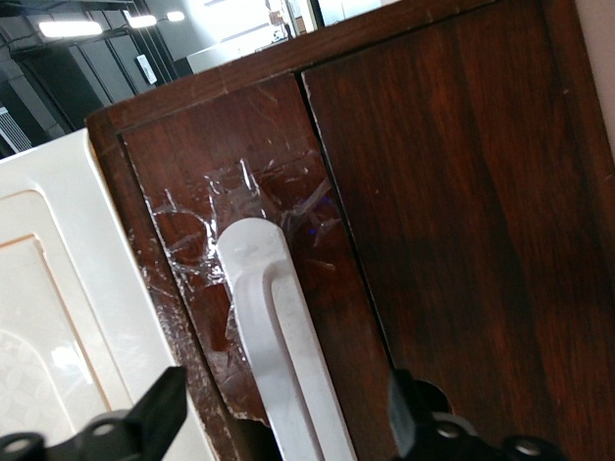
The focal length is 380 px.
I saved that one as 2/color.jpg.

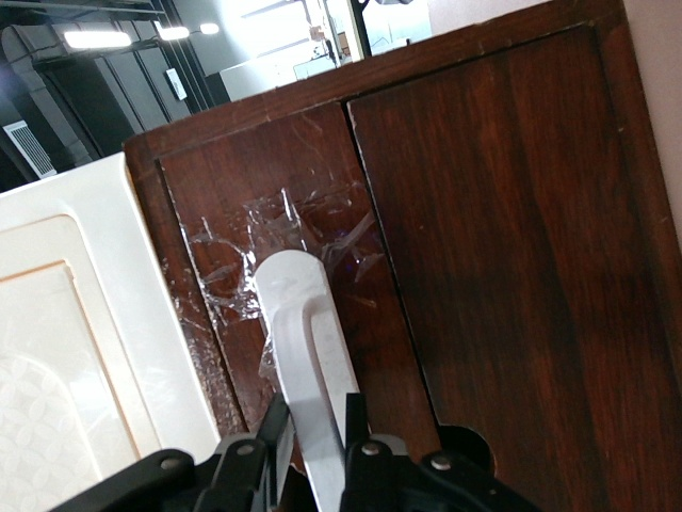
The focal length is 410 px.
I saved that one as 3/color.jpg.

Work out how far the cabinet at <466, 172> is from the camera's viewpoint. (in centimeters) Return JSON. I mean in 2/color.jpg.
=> {"result_cm": 16}
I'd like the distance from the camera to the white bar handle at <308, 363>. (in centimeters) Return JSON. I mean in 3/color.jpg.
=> {"result_cm": 15}
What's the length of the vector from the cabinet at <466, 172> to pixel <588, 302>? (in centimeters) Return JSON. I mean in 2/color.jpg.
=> {"result_cm": 8}
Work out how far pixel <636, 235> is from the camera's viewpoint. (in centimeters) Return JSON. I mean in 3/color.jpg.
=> {"result_cm": 17}
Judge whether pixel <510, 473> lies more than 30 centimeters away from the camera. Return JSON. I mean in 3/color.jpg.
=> {"result": false}
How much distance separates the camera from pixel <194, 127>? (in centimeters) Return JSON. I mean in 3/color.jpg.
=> {"result_cm": 17}
